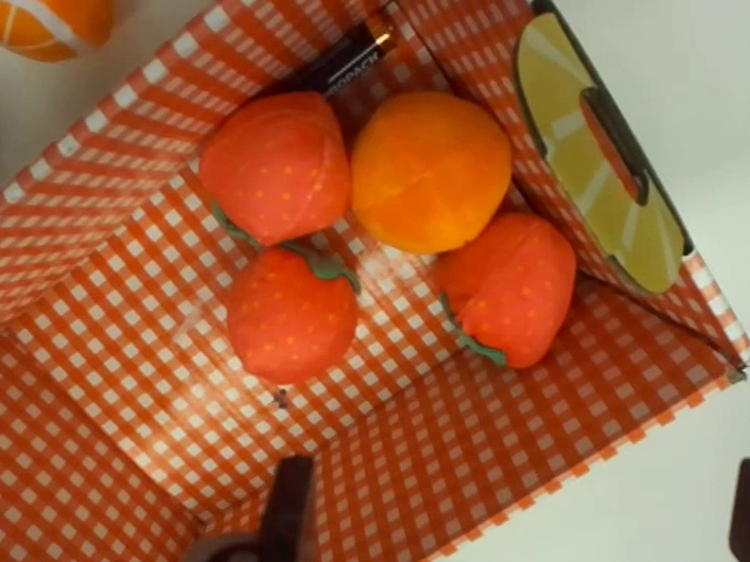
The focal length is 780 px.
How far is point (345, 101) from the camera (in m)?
0.30
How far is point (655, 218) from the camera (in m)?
0.21
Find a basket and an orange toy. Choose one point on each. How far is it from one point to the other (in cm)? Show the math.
Basket: pixel (30, 411), depth ≈ 32.5 cm
Orange toy: pixel (431, 152), depth ≈ 26.3 cm
Gap across the image ≈ 18.6 cm
Depth gap = 32.5 − 26.3 = 6.2 cm
Distance = √(gap across the image² + depth gap²) = √(18.6² + 6.2²) = 19.6 cm
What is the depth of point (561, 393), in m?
0.28
